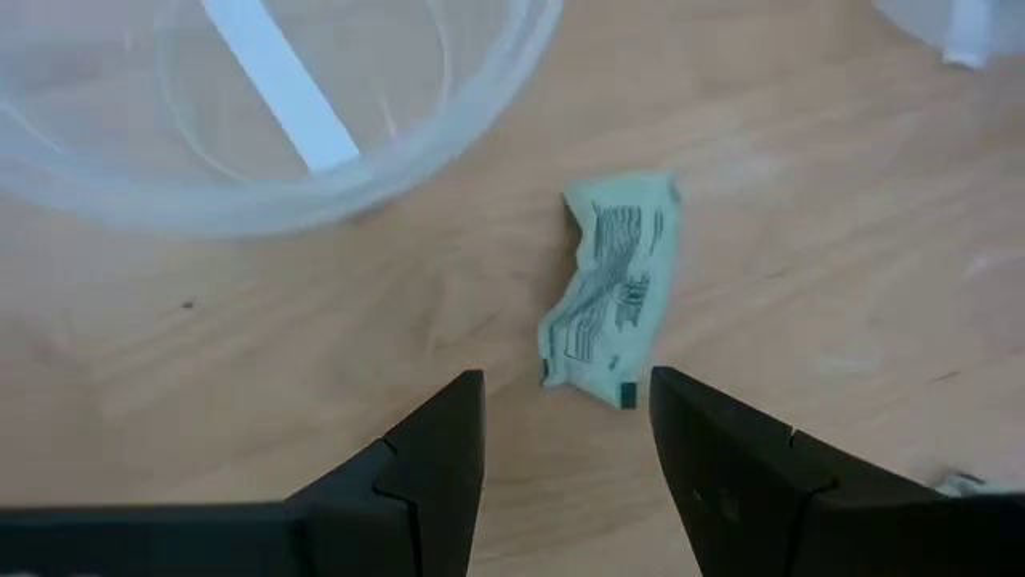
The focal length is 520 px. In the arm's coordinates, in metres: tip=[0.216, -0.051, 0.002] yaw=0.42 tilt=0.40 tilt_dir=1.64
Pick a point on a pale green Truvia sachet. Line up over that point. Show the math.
Pale green Truvia sachet: pixel (596, 334)
Spot straight below the gripper: (551, 376)
Gap right in the image: about 0.011 m
Gap up in the image: about 0.010 m
Image right, in the arm's axes = (cos(yaw), sin(yaw)) = (cos(0.42), sin(0.42)) = (0.913, 0.408)
Image up, in the arm's axes = (-sin(yaw), cos(yaw)) = (-0.408, 0.913)
Move = gap right * image right + gap up * image up = 0.011 * (0.913, 0.408) + 0.010 * (-0.408, 0.913) = (0.006, 0.014) m
Target = tip + move = (0.216, -0.051) + (0.006, 0.014) = (0.222, -0.037) m
Length of the move = sqrt(0.006^2 + 0.014^2) = 0.015 m
Lined up already (within 0.02 m)? 0.015 < 0.02, so yes
